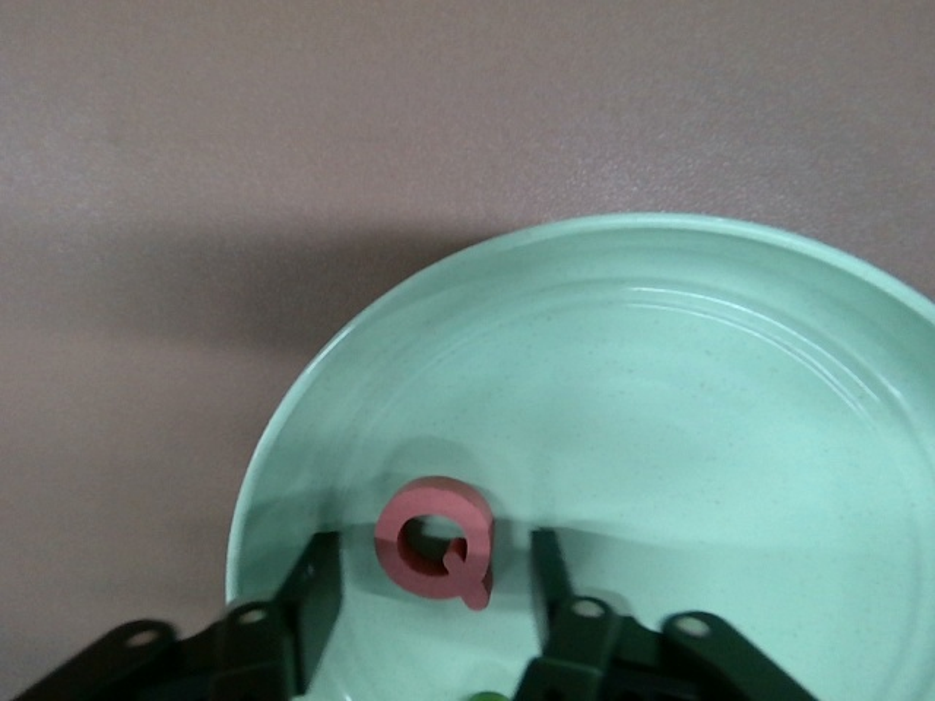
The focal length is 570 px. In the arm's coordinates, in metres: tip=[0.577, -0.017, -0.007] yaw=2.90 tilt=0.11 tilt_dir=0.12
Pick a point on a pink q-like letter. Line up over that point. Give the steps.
Pink q-like letter: pixel (462, 576)
Spot straight below the gripper: (433, 558)
Error right in the image ≈ 0.009 m
Error up in the image ≈ 0.003 m
Image right, in the arm's axes = (cos(yaw), sin(yaw)) = (cos(2.90), sin(2.90)) = (-0.971, 0.239)
Image up, in the arm's axes = (-sin(yaw), cos(yaw)) = (-0.239, -0.971)
Move = error right × image right + error up × image up = 0.009 × (-0.971, 0.239) + 0.003 × (-0.239, -0.971) = (-0.009, -0.001) m
Target = tip + move = (0.577, -0.017) + (-0.009, -0.001) = (0.568, -0.018) m
Length of the move = √((-0.009)² + (-0.001)²) = 0.009 m
Already lined up (within 0.02 m)? 0.009 < 0.02, so yes
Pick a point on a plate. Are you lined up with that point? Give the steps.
Plate: pixel (696, 395)
Spot straight below the gripper: (433, 558)
Error right in the image ≈ 0.069 m
Error up in the image ≈ 0.051 m
Image right, in the arm's axes = (cos(yaw), sin(yaw)) = (cos(2.90), sin(2.90)) = (-0.971, 0.239)
Image up, in the arm's axes = (-sin(yaw), cos(yaw)) = (-0.239, -0.971)
Move = error right × image right + error up × image up = 0.069 × (-0.971, 0.239) + 0.051 × (-0.239, -0.971) = (-0.079, -0.033) m
Target = tip + move = (0.577, -0.017) + (-0.079, -0.033) = (0.498, -0.050) m
Length of the move = √((-0.079)² + (-0.033)²) = 0.086 m
Lined up (within 0.02 m)? 0.086 ≥ 0.02, so no
